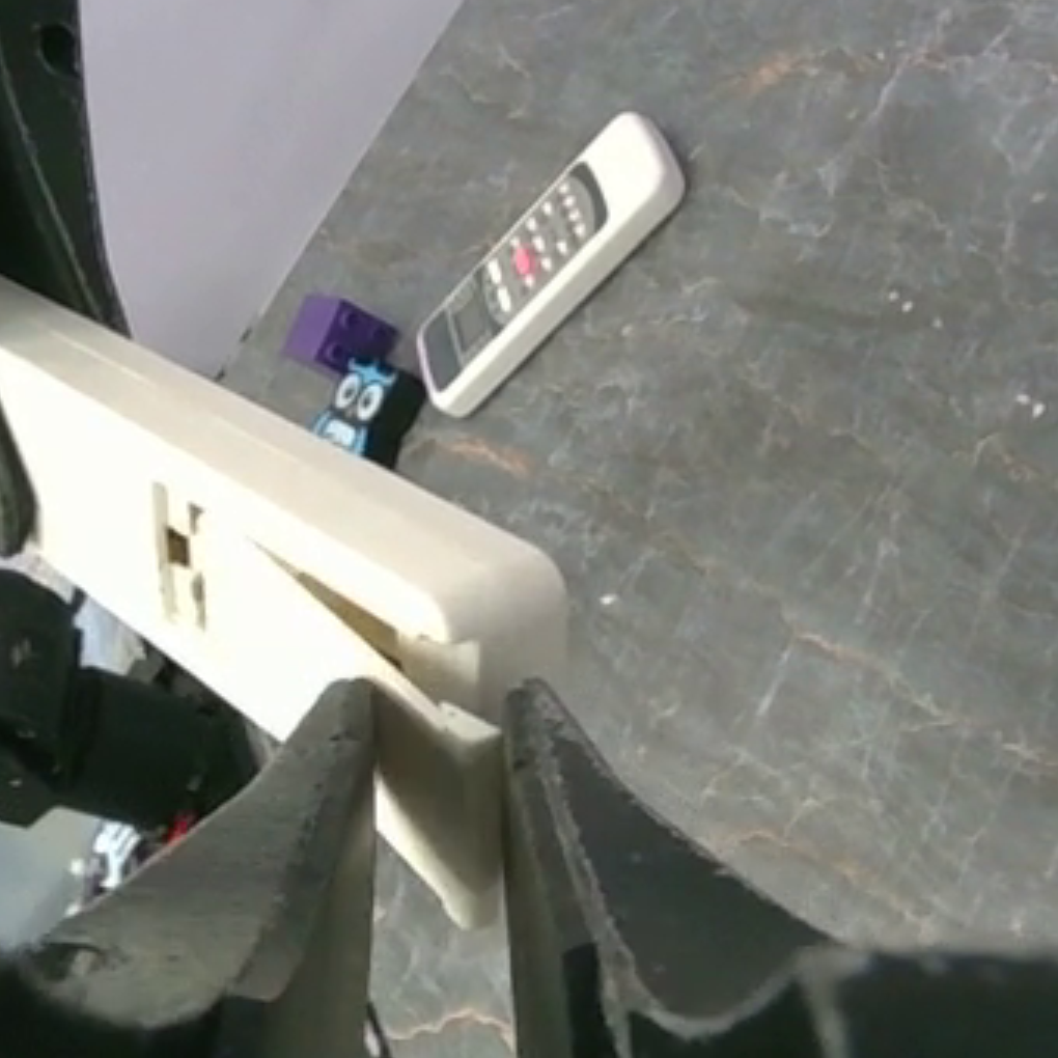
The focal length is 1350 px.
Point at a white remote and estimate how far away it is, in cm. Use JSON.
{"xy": [611, 197], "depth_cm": 50.1}
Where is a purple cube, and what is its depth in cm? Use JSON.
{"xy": [337, 337], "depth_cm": 61.2}
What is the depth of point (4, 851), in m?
0.760
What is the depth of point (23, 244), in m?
0.233
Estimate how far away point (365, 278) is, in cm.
66.9
